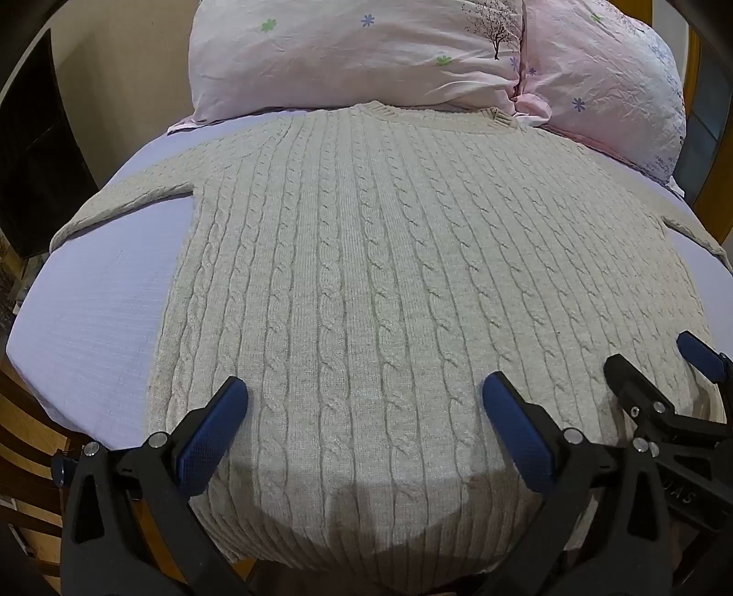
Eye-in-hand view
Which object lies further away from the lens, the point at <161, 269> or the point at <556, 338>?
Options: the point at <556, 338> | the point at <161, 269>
the point at <161, 269>
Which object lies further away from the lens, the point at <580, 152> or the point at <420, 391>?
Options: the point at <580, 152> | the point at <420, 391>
the point at <580, 152>
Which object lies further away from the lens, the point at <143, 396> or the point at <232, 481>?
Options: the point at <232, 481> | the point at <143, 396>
the point at <143, 396>
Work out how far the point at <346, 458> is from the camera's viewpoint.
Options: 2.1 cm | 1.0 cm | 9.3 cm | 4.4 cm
9.3 cm
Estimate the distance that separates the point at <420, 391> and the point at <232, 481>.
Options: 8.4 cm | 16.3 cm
8.4 cm
